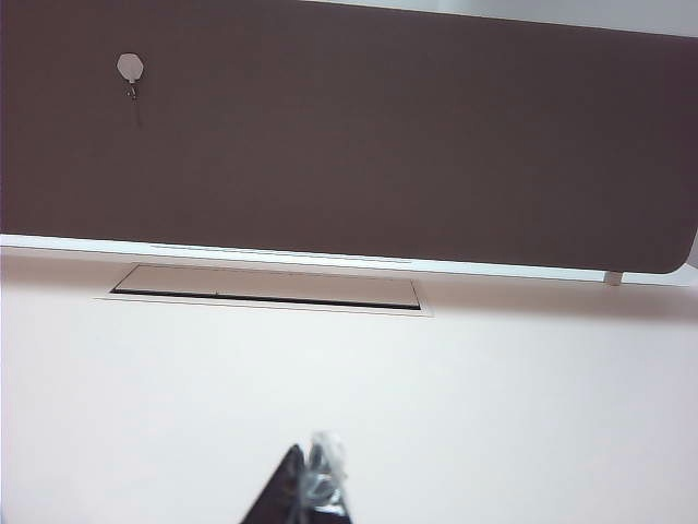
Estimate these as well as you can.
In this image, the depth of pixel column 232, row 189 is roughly 67.2 cm.
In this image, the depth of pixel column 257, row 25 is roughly 60.0 cm.
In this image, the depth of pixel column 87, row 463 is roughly 33.7 cm.
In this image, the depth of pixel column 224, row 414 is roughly 39.6 cm.
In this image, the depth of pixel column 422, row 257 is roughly 71.9 cm.
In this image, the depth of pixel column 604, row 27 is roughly 68.8 cm.
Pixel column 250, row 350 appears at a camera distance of 49.0 cm.
